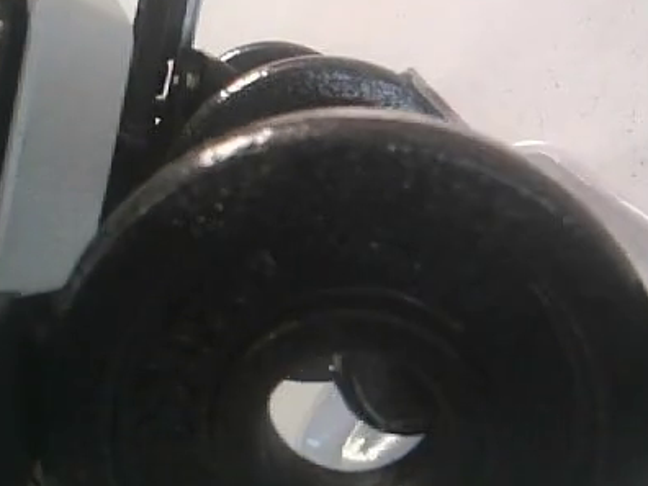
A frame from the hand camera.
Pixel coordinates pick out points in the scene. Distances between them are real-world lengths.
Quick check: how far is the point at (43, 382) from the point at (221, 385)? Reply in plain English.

As the crow flies, the point at (43, 382) to the point at (221, 385) is 0.023 metres.

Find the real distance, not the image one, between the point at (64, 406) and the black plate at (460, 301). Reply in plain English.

The point at (64, 406) and the black plate at (460, 301) sit about 0.051 metres from each other.

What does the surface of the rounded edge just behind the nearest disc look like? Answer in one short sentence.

It looks shiny and speckled, with small bright glints on a dark surface.

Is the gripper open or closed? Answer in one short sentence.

I can't tell, because the gripper's fingers aren't clearly visible in this view.

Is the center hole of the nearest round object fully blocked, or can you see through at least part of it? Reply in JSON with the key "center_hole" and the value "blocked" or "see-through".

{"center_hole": "see-through"}

